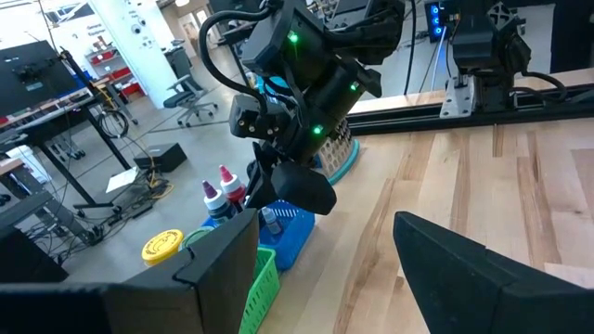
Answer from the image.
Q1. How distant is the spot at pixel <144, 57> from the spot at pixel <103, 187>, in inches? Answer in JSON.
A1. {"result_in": 113.4}

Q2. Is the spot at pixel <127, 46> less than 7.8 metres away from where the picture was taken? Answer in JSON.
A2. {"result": true}

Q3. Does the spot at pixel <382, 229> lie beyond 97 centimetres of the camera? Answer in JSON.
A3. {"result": false}

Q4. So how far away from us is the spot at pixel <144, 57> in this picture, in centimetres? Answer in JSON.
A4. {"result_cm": 512.5}

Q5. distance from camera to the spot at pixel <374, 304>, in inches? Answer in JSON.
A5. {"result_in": 12.3}

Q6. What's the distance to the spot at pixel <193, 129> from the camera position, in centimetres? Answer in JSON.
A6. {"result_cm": 426.6}

